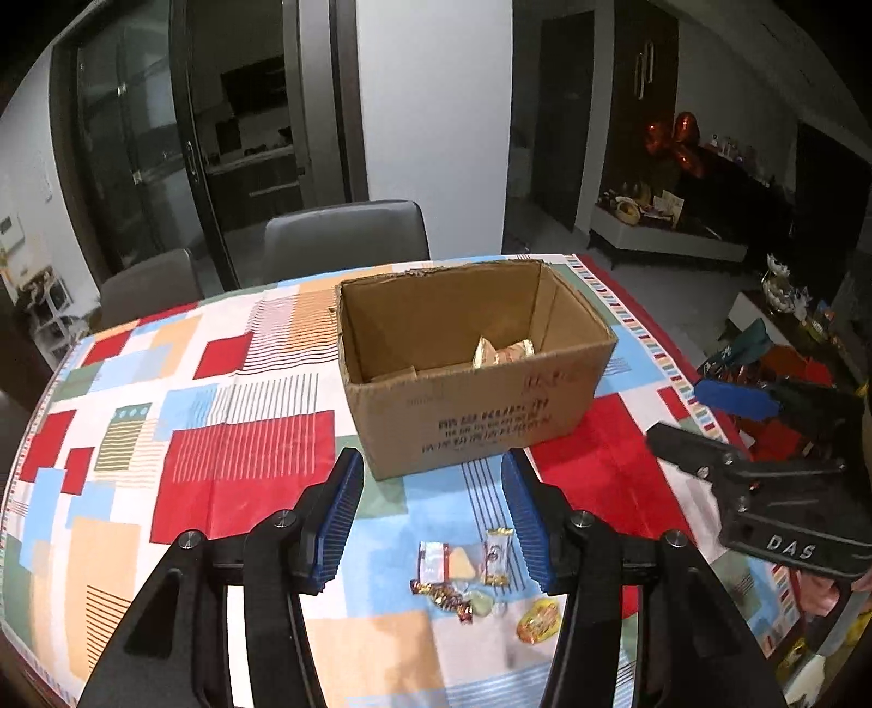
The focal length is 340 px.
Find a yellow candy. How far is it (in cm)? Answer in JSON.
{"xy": [539, 621], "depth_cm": 21.5}
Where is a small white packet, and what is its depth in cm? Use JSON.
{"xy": [497, 555], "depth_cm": 26.9}
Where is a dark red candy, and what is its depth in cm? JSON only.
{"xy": [444, 596], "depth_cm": 23.6}
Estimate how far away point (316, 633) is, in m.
0.220
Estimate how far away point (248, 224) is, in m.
2.815
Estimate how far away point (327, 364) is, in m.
0.460
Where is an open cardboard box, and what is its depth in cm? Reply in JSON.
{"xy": [480, 413], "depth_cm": 28.0}
